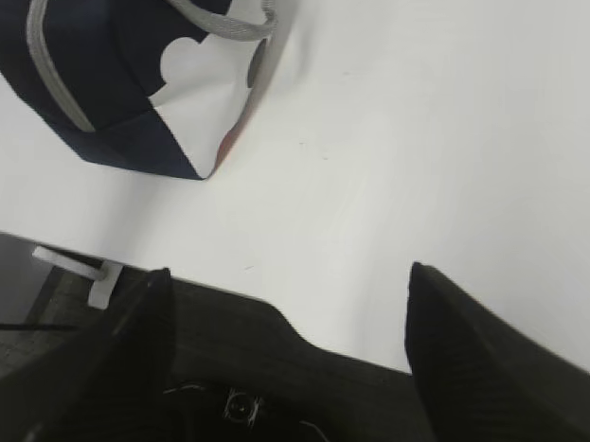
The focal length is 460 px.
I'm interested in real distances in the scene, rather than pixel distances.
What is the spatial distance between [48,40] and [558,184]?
399 millimetres

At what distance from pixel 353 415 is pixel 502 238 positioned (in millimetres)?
806

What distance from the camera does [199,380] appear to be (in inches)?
46.21

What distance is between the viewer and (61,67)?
0.32 meters

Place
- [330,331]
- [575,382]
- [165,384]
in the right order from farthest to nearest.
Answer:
[330,331]
[165,384]
[575,382]

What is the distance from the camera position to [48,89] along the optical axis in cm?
33.7

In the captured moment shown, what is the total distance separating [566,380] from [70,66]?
0.34 m

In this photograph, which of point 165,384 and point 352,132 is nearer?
point 165,384

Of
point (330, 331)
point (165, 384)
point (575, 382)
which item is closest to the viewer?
point (575, 382)

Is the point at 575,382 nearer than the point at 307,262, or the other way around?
the point at 575,382

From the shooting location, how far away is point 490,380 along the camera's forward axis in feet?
0.25

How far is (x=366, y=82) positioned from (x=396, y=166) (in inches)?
3.88

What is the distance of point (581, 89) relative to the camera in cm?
41.1

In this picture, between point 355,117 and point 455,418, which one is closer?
point 455,418

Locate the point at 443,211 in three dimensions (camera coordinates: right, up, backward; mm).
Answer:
(127, 8, -397)

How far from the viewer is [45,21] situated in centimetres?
30.2

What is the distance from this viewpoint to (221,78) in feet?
1.31

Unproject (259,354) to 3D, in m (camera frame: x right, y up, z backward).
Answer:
(-0.086, -0.329, -1.162)

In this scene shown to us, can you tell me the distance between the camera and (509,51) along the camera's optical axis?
1.442ft

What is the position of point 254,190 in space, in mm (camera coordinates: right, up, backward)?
(-39, 29, -440)

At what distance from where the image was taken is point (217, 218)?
0.44 meters

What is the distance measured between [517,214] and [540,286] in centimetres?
6.0

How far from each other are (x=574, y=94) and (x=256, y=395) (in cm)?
95.3
